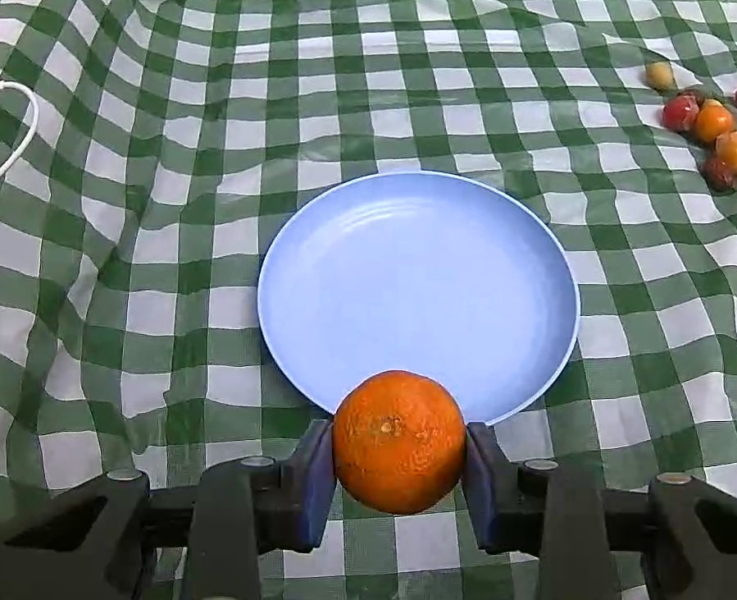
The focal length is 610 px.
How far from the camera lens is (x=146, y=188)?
0.42 metres

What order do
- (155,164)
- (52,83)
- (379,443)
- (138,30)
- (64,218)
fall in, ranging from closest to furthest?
(379,443) < (64,218) < (52,83) < (155,164) < (138,30)

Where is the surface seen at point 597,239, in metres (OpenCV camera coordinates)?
(0.165, -0.044, 0.419)

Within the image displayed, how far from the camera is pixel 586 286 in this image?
1.285ft

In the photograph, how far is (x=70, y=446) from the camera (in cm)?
28.3

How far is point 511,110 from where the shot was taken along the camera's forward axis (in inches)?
19.56

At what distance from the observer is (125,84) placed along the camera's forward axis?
457 mm

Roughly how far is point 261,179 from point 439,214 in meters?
0.14

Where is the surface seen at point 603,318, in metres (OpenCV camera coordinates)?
(0.152, 0.012, 0.374)

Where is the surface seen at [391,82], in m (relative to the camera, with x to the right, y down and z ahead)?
(0.019, -0.193, 0.519)

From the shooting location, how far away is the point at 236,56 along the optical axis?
1.779ft

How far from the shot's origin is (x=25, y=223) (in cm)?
31.1

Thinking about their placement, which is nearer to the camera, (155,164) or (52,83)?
(52,83)

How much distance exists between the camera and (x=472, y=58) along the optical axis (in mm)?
538

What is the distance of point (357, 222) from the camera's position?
0.42m

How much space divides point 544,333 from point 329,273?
0.467 feet

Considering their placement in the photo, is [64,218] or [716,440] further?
[64,218]

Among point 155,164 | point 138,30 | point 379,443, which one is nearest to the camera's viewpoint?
point 379,443

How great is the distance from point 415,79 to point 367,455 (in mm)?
454

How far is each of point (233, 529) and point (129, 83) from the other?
0.47 metres

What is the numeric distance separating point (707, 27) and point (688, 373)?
0.45m

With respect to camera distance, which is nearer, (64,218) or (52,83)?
(64,218)

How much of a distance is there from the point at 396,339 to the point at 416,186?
0.12m
